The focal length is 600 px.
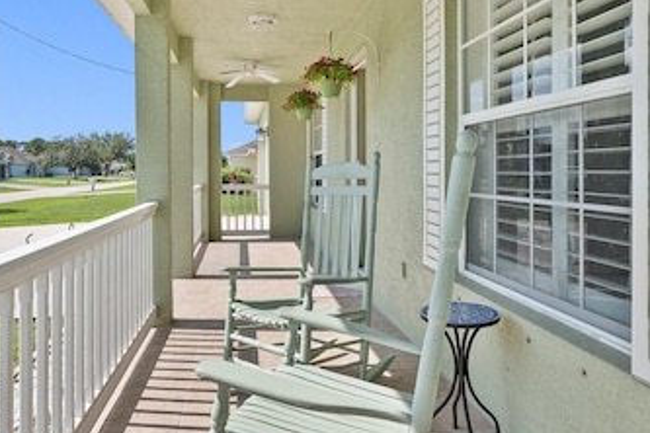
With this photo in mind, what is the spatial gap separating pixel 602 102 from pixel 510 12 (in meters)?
0.81

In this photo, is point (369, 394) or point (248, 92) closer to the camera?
point (369, 394)

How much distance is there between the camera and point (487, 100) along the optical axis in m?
2.81

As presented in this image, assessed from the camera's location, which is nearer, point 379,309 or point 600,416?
point 600,416

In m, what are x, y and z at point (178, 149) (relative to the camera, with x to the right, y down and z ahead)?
(-1.53, -0.70, 6.07)

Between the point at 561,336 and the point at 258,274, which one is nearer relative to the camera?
the point at 561,336

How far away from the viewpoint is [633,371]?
1.74 meters

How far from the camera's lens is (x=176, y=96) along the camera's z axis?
5994 millimetres

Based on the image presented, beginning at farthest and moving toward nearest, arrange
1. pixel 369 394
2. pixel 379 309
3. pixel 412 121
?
pixel 379 309 → pixel 412 121 → pixel 369 394

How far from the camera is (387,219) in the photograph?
435 centimetres

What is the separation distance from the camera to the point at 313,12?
17.6 ft

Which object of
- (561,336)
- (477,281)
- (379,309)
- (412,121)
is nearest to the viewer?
(561,336)

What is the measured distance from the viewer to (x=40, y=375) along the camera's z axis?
2.00 m

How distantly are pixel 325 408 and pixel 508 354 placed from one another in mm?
1423

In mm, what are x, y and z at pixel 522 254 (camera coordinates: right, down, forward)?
(832, 156, 2597)

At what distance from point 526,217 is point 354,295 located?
9.86 feet

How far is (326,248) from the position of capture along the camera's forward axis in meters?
3.18

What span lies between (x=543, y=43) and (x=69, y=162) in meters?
9.38

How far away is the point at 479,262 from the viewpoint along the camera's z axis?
300 cm

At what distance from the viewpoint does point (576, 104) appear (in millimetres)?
2110

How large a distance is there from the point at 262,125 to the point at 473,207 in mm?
12631

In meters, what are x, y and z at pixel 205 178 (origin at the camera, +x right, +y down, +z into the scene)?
(-1.77, -0.57, 8.70)

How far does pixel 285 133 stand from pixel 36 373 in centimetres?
745
